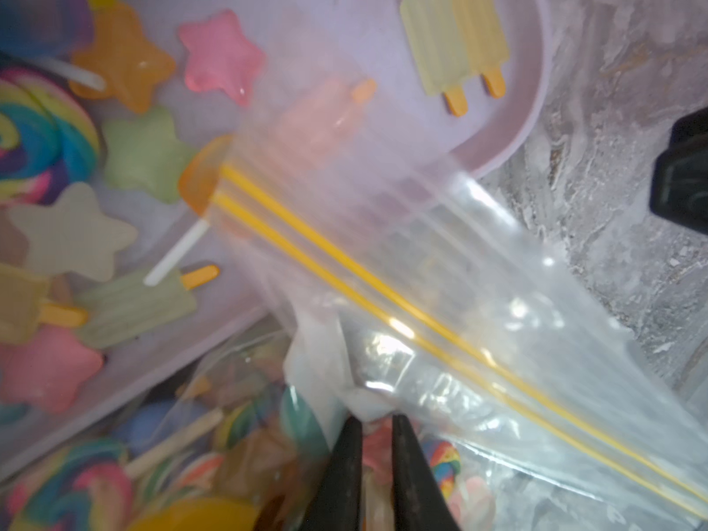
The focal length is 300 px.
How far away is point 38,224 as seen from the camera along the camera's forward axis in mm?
73

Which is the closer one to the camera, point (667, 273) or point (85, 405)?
point (85, 405)

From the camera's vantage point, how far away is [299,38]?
82 mm

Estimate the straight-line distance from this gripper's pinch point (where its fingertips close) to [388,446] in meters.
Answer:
0.008

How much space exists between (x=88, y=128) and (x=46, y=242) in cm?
2.6

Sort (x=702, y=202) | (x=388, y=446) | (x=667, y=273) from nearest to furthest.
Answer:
(x=702, y=202) < (x=388, y=446) < (x=667, y=273)

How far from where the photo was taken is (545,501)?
129 mm

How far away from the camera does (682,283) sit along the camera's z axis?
128 mm

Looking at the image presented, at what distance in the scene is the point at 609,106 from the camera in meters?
0.11

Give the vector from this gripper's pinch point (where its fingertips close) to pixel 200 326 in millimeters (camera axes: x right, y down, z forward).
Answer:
(-50, -33, -9)

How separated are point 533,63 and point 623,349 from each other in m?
0.12

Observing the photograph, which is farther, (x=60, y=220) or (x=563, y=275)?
(x=563, y=275)

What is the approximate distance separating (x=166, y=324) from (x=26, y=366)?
28 millimetres

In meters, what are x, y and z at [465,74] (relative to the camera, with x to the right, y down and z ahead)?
(0.035, -0.056, 0.089)

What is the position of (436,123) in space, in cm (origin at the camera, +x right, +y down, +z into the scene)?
(2.6, -4.2, 9.2)

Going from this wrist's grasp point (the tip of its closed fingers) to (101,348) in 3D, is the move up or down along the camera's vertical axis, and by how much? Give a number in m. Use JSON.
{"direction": "up", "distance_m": 0.029}

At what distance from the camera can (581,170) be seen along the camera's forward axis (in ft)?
0.36

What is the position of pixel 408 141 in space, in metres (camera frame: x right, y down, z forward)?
(0.017, -0.036, 0.091)

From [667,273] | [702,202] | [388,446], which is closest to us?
[702,202]

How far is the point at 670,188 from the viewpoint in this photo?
0.07m

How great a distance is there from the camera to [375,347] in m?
0.10

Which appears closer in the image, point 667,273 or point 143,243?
point 143,243

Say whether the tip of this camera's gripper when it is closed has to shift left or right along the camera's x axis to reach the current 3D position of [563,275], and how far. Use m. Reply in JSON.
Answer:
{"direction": "right", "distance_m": 0.077}

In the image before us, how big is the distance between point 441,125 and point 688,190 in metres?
0.06

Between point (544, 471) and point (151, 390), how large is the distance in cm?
15.4

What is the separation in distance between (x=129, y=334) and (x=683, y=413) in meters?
0.24

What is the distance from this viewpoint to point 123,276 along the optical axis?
8.0cm
